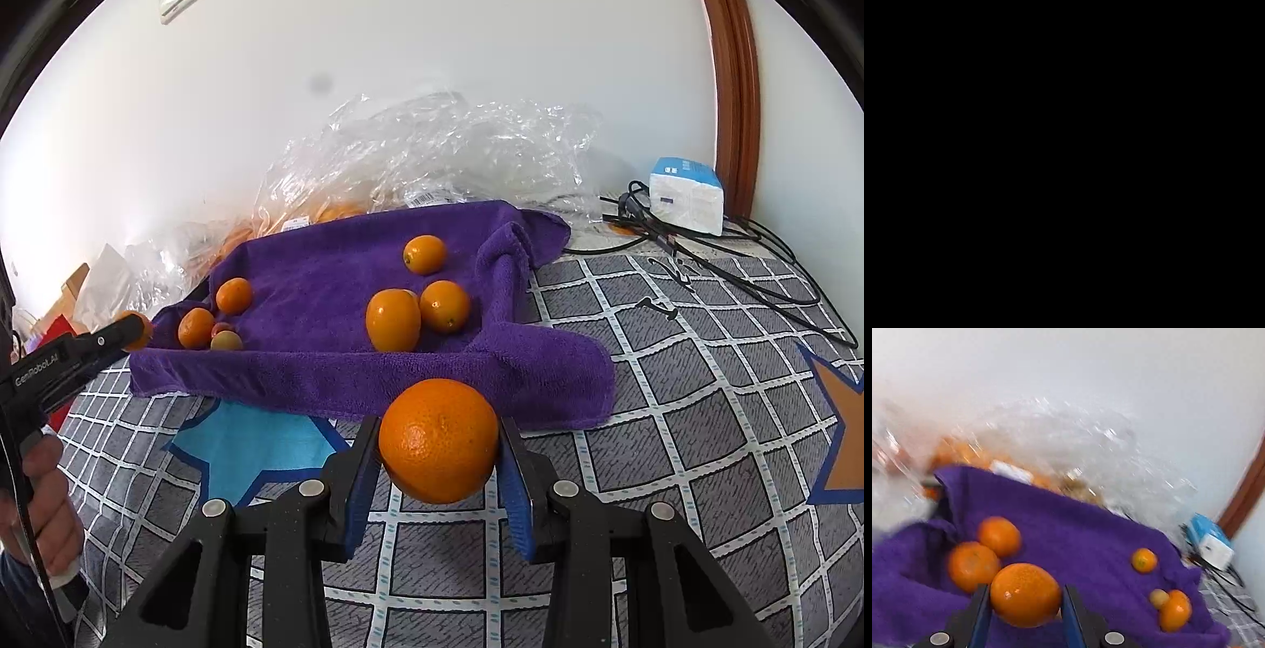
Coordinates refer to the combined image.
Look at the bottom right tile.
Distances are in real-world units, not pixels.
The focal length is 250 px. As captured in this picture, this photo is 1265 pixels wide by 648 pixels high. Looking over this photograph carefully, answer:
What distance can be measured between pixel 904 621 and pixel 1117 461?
1.344 feet

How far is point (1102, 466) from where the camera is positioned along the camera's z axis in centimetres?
44.2

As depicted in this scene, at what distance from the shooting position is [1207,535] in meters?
0.481

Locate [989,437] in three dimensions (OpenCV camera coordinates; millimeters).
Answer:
(-115, -78, 358)

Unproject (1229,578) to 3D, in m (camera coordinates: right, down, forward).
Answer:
(0.395, 0.190, 0.483)

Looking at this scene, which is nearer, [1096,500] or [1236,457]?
[1096,500]

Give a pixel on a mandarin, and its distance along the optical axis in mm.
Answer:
[1026, 596], 97 mm

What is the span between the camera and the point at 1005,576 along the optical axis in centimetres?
10.3

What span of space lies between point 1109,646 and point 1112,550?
0.890ft

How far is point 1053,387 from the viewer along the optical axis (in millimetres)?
409

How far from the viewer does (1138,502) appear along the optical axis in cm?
45.4

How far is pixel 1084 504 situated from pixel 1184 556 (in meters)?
0.252

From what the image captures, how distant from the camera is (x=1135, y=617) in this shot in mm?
232

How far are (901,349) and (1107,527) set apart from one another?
43.7 cm

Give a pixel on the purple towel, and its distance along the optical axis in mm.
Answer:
(1070, 529), 334 mm

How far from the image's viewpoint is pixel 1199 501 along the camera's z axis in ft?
2.017

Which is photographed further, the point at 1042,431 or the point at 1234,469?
the point at 1234,469

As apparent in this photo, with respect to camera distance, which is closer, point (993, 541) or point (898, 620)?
point (898, 620)

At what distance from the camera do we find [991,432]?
35.8 centimetres
